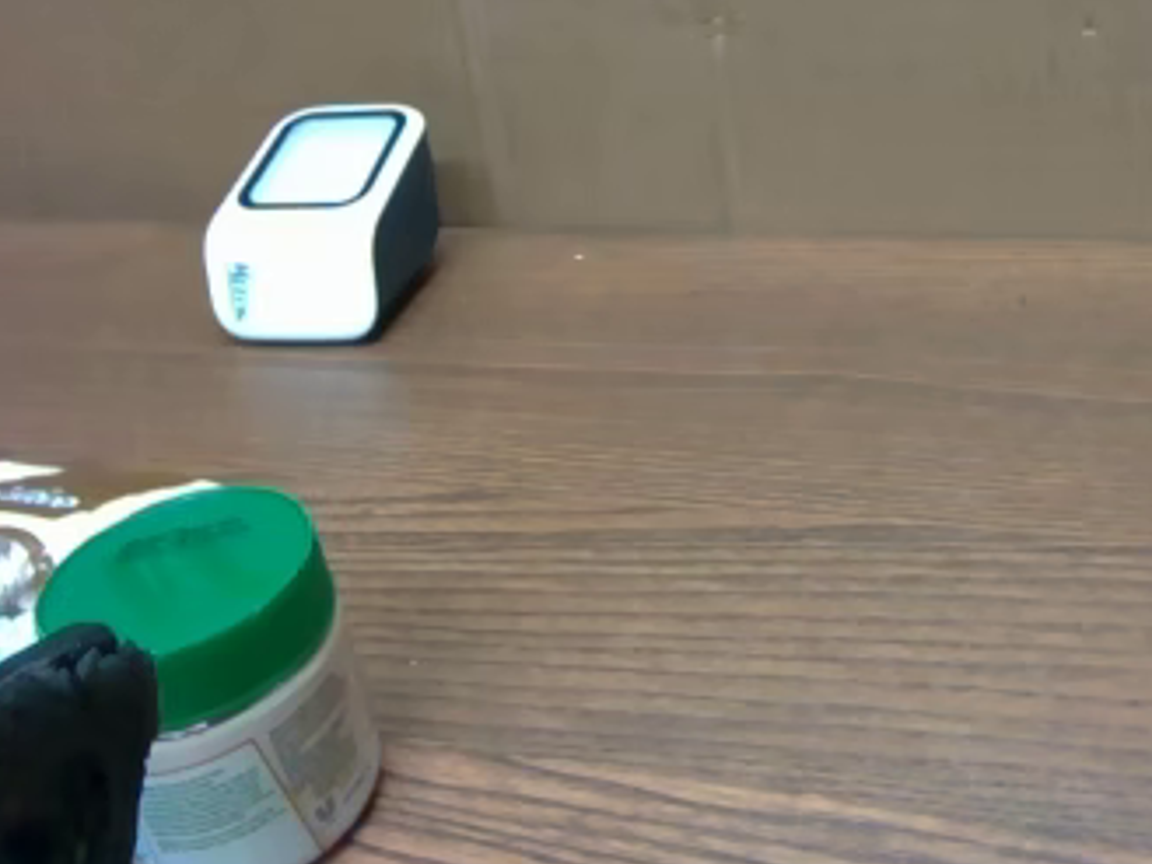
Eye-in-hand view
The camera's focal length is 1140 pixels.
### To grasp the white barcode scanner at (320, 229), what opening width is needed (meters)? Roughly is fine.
0.11

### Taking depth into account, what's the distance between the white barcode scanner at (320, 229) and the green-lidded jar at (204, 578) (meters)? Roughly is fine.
0.30

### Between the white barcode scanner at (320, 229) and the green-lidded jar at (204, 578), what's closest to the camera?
green-lidded jar

